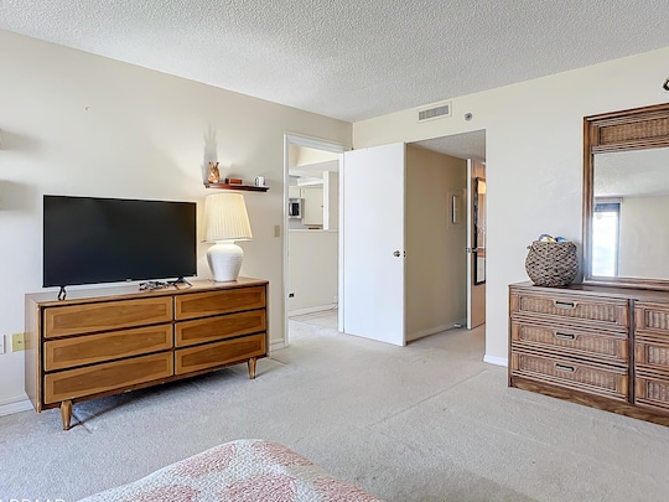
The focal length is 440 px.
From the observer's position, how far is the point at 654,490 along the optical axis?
1910 mm

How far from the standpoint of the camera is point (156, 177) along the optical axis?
3.43 m

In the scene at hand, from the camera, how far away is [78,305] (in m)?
2.61

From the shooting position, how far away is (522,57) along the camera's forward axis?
3011 millimetres

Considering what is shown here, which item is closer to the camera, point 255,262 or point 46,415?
point 46,415

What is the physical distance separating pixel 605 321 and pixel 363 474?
5.93 ft

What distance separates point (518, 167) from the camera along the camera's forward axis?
357cm

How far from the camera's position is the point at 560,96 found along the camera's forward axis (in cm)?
331

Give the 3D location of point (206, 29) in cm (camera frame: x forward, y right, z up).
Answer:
(265, -78, 135)

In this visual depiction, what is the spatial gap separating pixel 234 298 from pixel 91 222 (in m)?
1.07

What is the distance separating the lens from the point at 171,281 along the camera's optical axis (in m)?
3.35

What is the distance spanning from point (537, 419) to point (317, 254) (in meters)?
4.09

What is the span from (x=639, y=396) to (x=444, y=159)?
10.2ft

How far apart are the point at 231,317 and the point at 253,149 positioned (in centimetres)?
160

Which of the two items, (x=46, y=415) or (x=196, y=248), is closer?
(x=46, y=415)

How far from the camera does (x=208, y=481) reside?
1140 mm

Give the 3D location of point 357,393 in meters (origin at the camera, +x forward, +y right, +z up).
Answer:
(3.11, 0.16, -0.99)

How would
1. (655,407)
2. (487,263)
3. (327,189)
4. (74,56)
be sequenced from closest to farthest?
(655,407), (74,56), (487,263), (327,189)

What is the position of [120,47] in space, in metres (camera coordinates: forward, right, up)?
(2.95, -1.43, 1.36)

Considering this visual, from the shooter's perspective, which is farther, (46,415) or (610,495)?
(46,415)

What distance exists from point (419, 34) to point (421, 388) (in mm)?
2390

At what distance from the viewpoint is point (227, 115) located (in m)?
3.83

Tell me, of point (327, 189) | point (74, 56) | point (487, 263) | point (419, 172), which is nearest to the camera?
point (74, 56)
